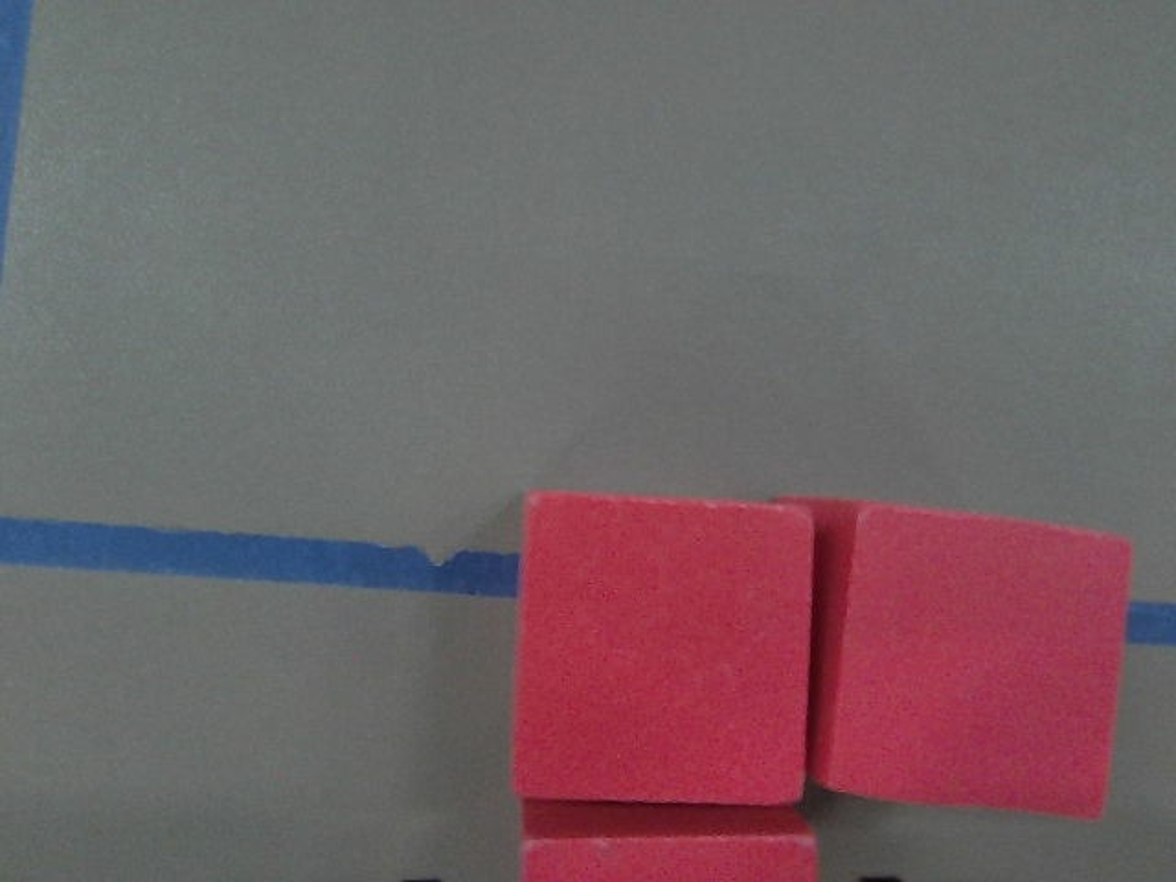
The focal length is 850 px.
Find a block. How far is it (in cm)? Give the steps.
Location: (667, 607)
Endpoints: (657, 801), (669, 498)
Apparent size = √((669 - 657)² + (801 - 498)²) = 303 px
True size ≈ 5.2 cm
Distance = focal length · true size / apparent size = 850 · 5.2 / 303 = 14.6 cm
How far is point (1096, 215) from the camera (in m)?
0.21
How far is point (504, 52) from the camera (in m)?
0.20
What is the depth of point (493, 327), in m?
0.20
